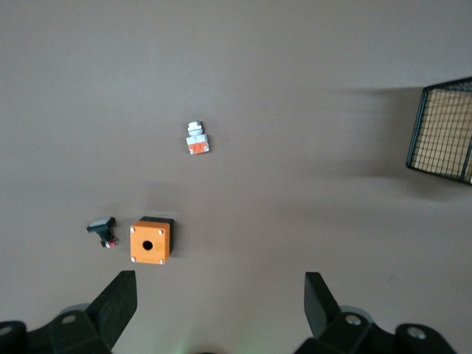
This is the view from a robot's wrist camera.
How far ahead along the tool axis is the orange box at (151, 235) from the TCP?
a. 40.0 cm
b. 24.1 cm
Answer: a
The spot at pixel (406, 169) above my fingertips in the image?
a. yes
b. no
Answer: a
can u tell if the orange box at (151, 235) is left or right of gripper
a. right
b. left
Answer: b
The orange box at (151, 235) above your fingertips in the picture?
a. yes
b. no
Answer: a
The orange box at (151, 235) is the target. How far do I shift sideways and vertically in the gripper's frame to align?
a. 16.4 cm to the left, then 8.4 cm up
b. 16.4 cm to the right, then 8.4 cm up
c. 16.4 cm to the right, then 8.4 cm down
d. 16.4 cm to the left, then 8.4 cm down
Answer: d
